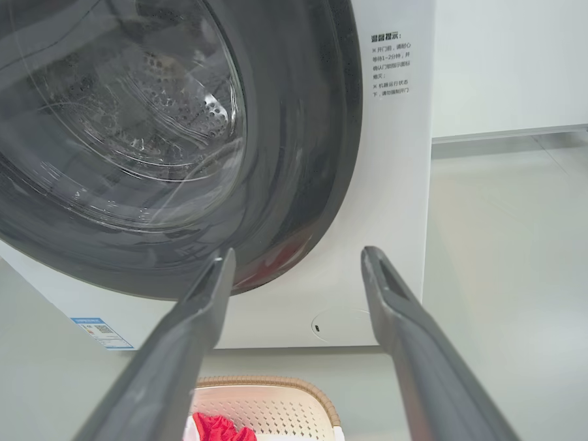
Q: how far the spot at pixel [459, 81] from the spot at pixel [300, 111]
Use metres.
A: ~0.756 meters
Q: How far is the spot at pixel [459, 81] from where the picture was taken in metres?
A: ~0.855 meters
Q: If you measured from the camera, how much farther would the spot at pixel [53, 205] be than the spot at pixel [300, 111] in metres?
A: ~0.125 meters
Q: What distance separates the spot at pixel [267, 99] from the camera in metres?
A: ~0.294 meters
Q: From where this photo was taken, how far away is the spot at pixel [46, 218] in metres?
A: ~0.413 meters
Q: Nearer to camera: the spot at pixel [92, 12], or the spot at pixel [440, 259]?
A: the spot at pixel [92, 12]
